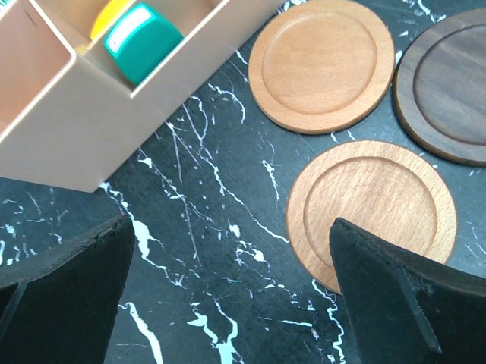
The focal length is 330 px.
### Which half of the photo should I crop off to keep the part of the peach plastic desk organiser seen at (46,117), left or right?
right

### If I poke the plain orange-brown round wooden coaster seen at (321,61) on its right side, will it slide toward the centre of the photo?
yes

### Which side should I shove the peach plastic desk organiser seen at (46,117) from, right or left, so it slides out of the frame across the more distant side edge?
left

